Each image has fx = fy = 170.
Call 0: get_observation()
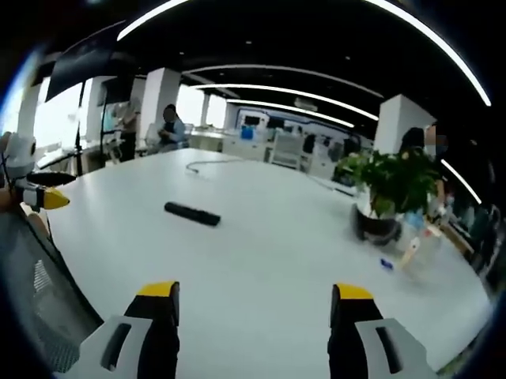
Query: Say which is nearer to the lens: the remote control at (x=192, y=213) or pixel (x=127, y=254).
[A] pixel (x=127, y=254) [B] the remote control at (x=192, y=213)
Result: A
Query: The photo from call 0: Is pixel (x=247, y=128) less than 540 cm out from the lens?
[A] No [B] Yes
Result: B
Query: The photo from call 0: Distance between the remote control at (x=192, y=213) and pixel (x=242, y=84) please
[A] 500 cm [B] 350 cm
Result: A
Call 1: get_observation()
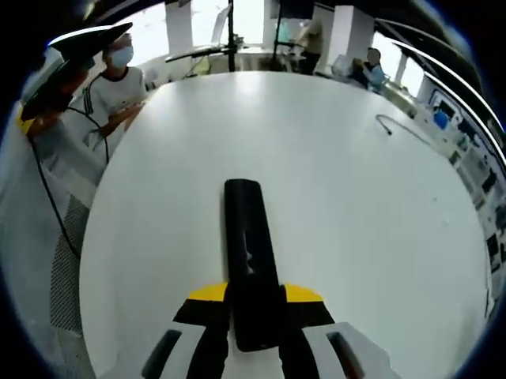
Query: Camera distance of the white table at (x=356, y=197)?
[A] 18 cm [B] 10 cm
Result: A
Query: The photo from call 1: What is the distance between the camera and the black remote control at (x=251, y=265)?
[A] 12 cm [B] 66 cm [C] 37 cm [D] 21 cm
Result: A
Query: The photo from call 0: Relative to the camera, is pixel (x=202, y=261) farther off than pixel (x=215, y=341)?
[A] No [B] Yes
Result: B
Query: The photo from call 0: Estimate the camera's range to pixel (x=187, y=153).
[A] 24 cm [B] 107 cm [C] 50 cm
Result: B
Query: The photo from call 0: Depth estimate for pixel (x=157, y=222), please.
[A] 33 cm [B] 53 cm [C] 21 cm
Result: A
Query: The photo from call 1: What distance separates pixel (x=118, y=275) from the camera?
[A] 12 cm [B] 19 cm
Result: A
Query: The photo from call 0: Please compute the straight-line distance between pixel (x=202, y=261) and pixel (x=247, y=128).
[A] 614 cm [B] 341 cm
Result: B
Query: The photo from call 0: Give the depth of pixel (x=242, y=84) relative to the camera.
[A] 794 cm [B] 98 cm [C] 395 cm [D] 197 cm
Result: C
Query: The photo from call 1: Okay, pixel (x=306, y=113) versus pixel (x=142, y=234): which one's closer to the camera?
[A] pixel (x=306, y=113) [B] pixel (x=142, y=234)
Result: B
